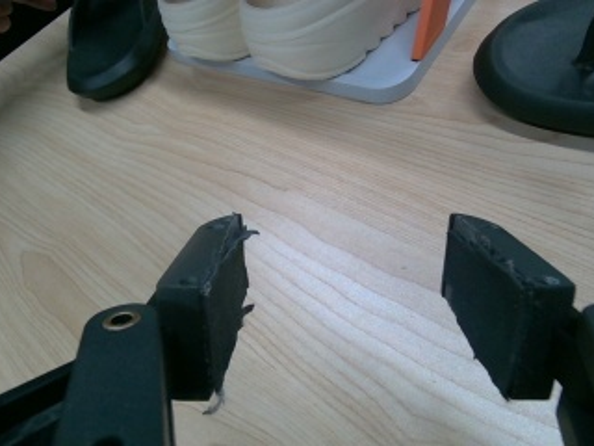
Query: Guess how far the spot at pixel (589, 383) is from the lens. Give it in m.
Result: 0.063
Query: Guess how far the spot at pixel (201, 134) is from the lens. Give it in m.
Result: 0.300
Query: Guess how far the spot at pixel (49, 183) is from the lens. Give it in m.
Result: 0.326
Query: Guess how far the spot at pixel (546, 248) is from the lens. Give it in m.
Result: 0.178
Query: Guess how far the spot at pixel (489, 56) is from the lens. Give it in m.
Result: 0.223
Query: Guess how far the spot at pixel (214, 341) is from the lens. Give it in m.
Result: 0.075
